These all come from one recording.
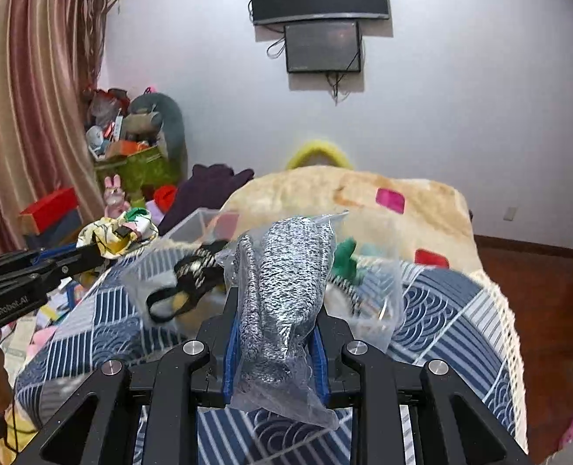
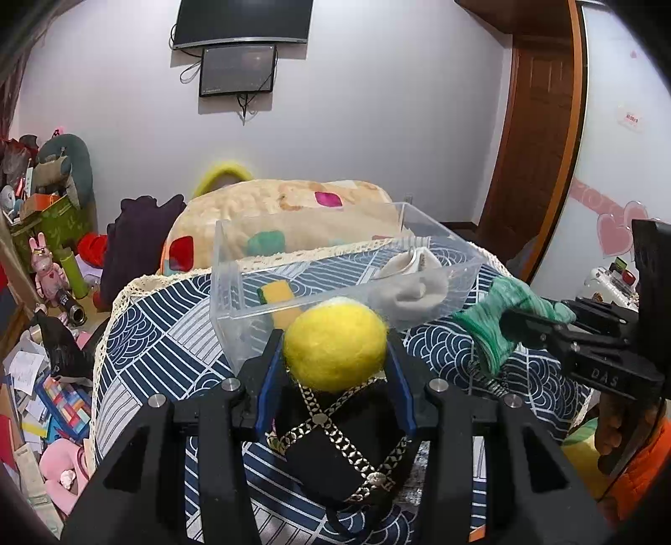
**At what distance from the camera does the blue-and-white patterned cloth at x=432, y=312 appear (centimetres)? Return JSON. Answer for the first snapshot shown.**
{"result_cm": 23.0}

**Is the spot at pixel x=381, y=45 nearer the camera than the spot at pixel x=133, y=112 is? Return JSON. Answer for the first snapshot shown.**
{"result": true}

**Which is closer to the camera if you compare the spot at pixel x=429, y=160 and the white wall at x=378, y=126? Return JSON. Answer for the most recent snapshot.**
{"result": "white wall at x=378, y=126"}

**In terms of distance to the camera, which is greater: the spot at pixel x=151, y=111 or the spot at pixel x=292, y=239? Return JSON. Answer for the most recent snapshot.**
{"result": "spot at pixel x=151, y=111"}

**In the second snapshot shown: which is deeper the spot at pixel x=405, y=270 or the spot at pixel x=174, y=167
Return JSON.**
{"result": "spot at pixel x=174, y=167"}

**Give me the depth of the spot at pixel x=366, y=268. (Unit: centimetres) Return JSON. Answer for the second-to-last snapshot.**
{"result_cm": 33.3}

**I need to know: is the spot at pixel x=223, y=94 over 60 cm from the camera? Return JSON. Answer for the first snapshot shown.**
{"result": true}

